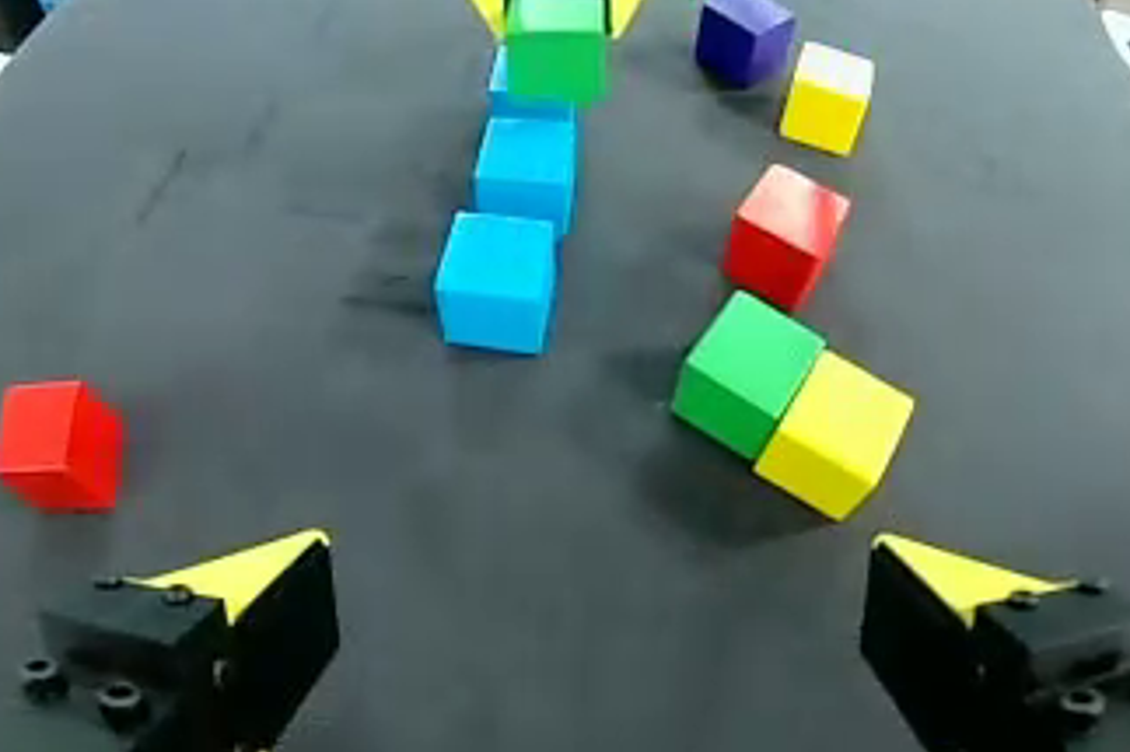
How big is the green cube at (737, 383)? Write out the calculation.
Real size ≈ 4.1 cm
Edges: (707, 434), (780, 311)
Size in the image = √((780 − 707)² + (434 − 311)²) = 143 px
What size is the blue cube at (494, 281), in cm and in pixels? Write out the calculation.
Real size ≈ 3.9 cm
Edges: (488, 346), (502, 217)
Size in the image = √((502 − 488)² + (346 − 217)²) = 130 px
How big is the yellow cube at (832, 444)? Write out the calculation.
Real size ≈ 3.9 cm
Edges: (802, 497), (873, 376)
Size in the image = √((873 − 802)² + (497 − 376)²) = 140 px
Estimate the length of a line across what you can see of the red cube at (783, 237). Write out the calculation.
Real size ≈ 3.0 cm
Edges: (740, 214), (826, 260)
Size in the image = √((826 − 740)² + (260 − 214)²) = 98 px
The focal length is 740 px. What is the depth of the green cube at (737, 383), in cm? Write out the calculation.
Depth = focal length × real size / size in the image = 740 × 4.1 / 143 = 21.2 cm
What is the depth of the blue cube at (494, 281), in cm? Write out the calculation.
Depth = focal length × real size / size in the image = 740 × 3.9 / 130 = 22.2 cm
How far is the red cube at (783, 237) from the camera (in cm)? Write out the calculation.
Depth = focal length × real size / size in the image = 740 × 3.0 / 98 = 22.7 cm
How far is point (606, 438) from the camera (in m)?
0.21
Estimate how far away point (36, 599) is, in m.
0.16
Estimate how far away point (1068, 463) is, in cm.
20.8
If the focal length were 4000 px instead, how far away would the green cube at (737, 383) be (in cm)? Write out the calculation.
Depth = focal length × real size / size in the image = 4000 × 4.1 / 143 = 114.7 cm
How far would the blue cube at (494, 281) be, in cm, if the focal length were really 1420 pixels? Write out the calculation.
Depth = focal length × real size / size in the image = 1420 × 3.9 / 130 = 42.6 cm
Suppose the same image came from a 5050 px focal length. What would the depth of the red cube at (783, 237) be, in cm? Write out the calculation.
Depth = focal length × real size / size in the image = 5050 × 3.0 / 98 = 154.6 cm
